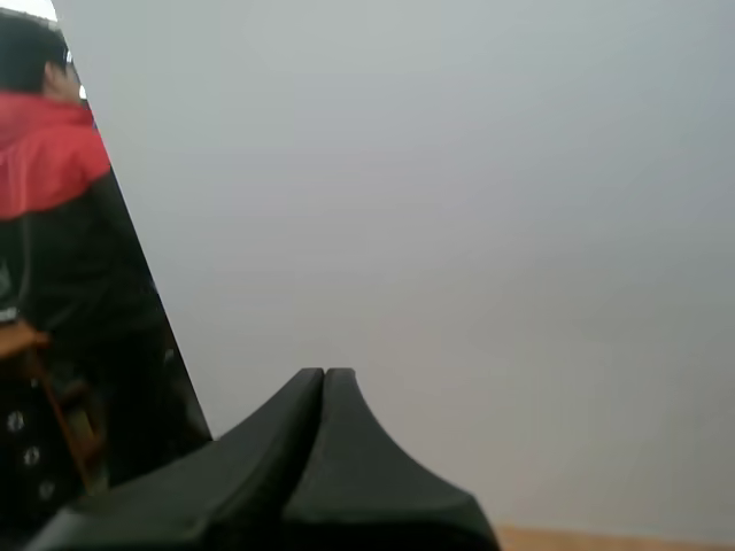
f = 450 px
the pale wall at (458, 230) camera depth (inches): 17.3
distance camera to the spot at (416, 156) (inches): 16.8
the pale wall at (458, 230) to the spot at (383, 90) dist (inches): 5.9
distance the spot at (416, 156) to the spot at (426, 188) (inches): 1.3
the spot at (555, 293) depth value (inches): 17.1
